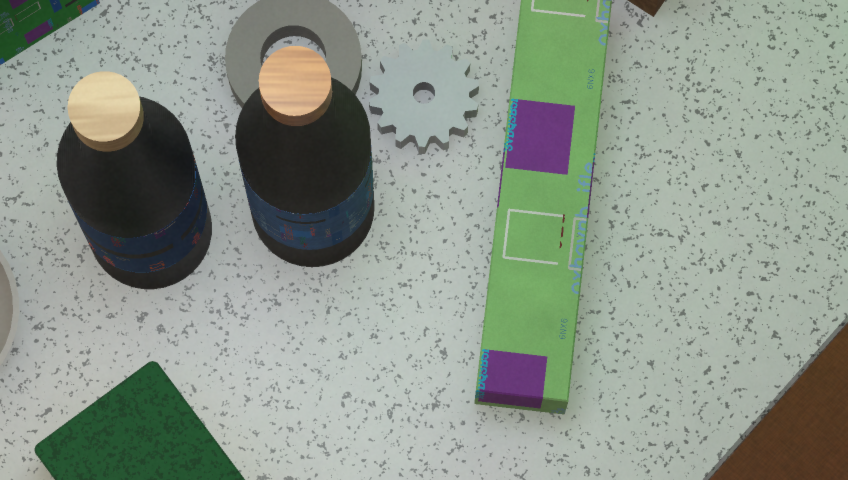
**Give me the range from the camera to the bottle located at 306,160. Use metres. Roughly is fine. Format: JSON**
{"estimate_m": 1.3}

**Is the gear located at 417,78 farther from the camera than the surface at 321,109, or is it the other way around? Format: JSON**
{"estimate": "gear located at 417,78"}

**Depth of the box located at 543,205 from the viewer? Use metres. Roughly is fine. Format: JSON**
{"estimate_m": 1.5}

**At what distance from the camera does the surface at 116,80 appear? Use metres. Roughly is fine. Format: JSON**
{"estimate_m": 1.3}

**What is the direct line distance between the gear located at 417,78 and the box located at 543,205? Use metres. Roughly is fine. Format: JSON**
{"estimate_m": 0.1}

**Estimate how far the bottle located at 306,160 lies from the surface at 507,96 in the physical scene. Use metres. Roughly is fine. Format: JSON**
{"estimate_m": 0.2}

